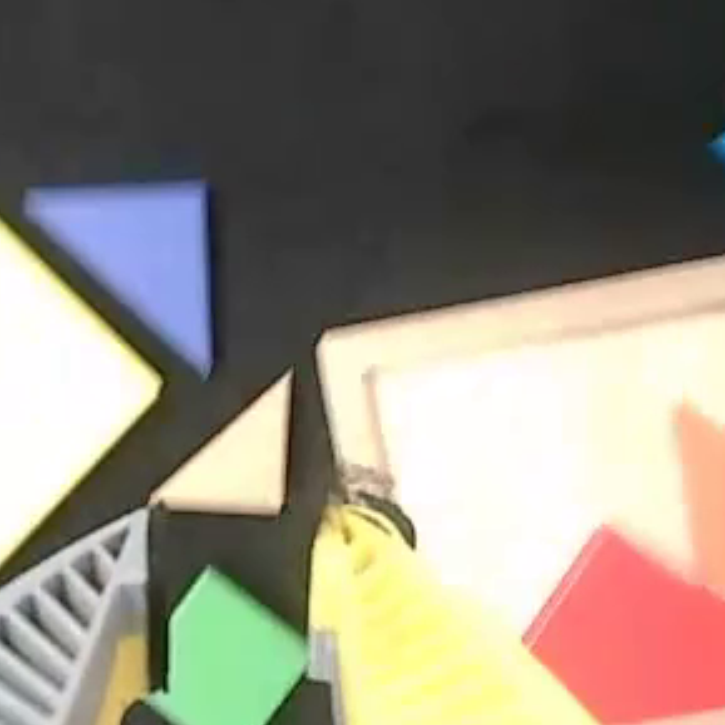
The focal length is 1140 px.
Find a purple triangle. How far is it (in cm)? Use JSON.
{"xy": [134, 252], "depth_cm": 29.8}
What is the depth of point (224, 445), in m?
0.293
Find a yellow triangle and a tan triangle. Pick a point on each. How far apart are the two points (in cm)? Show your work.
Yellow triangle: pixel (43, 387), depth ≈ 29.6 cm
Tan triangle: pixel (242, 460), depth ≈ 29.2 cm
Gap across the image ≈ 5.5 cm
Depth gap = 29.6 − 29.2 = 0.4 cm
Straight-line distance = √(gap across the image² + depth gap²) = √(5.5² + 0.4²) = 5.5 cm
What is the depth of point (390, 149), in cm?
30.3
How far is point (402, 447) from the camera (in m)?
0.296
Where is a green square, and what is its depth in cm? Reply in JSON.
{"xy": [229, 663], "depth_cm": 29.0}
